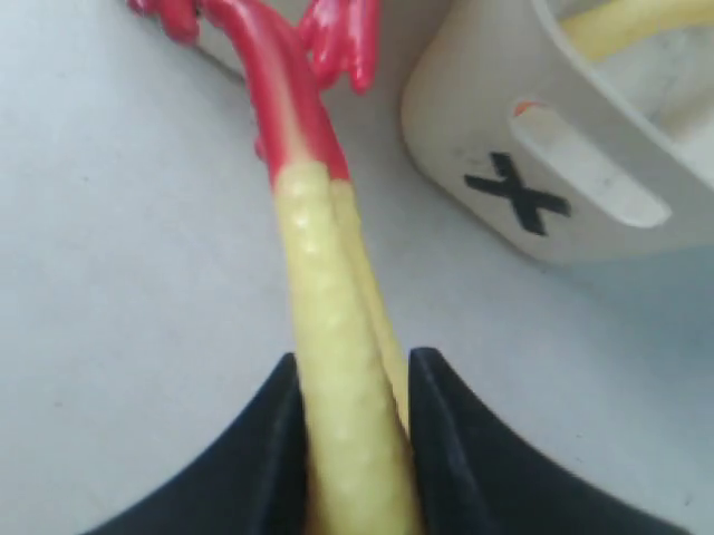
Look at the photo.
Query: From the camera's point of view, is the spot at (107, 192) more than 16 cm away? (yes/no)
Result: yes
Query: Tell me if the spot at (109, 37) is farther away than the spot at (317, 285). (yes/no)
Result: yes
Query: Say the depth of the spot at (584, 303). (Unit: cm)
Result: about 34.1 cm
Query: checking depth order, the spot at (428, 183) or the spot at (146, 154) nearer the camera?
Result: the spot at (146, 154)
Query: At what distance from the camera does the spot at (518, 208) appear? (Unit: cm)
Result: about 28.5 cm
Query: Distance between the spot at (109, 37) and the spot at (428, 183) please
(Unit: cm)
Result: about 18.6 cm
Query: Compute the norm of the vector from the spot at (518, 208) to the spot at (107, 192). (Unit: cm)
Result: about 20.6 cm
